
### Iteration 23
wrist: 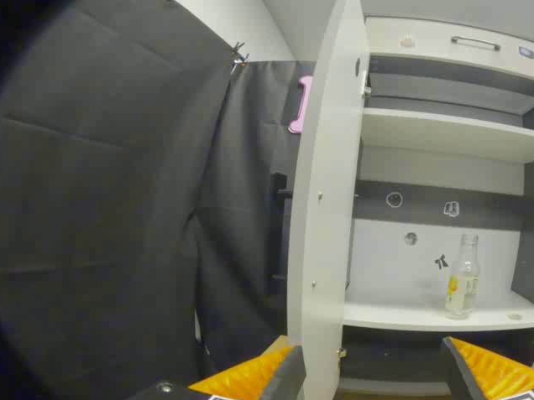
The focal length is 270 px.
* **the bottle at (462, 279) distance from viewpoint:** 41 centimeters.
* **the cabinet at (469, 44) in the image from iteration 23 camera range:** 38 centimeters.

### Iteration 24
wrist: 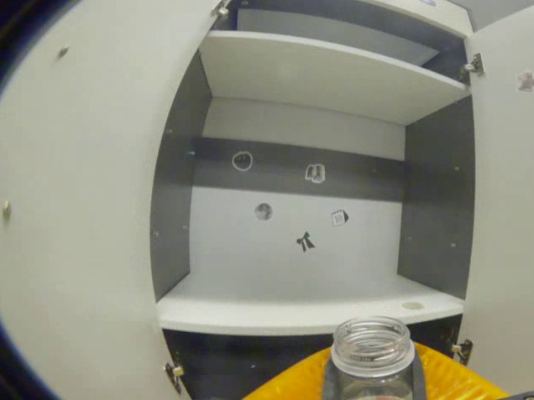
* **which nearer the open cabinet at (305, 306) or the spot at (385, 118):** The open cabinet at (305, 306).
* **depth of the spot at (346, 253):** 61 centimeters.
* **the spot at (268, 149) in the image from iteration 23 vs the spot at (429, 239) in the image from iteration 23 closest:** The spot at (429, 239) in the image from iteration 23.

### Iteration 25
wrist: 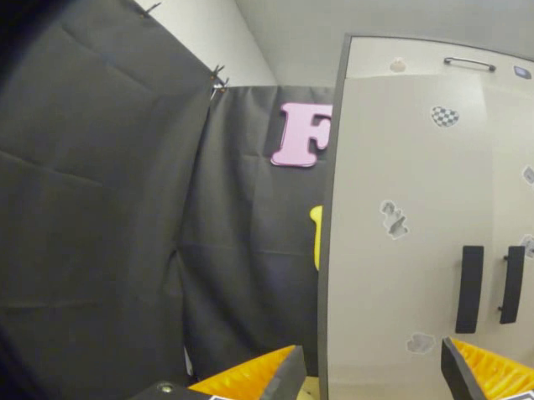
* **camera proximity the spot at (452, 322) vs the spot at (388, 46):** The spot at (452, 322).
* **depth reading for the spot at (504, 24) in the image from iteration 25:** 107 centimeters.
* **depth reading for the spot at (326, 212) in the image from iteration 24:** 62 centimeters.
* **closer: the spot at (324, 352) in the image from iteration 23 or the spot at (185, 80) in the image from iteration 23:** The spot at (324, 352) in the image from iteration 23.
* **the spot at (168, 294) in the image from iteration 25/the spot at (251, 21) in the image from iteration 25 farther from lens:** The spot at (251, 21) in the image from iteration 25.
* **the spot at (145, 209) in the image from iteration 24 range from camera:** 29 centimeters.
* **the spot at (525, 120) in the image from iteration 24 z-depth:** 24 centimeters.
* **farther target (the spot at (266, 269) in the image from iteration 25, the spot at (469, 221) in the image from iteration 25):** The spot at (266, 269) in the image from iteration 25.
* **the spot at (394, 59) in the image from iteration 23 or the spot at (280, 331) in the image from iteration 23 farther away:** The spot at (280, 331) in the image from iteration 23.
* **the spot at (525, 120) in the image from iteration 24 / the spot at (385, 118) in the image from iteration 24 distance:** 39 centimeters.
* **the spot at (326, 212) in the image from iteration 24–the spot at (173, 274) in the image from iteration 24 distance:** 37 centimeters.
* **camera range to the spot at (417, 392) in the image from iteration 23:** 39 centimeters.
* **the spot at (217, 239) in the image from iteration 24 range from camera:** 60 centimeters.
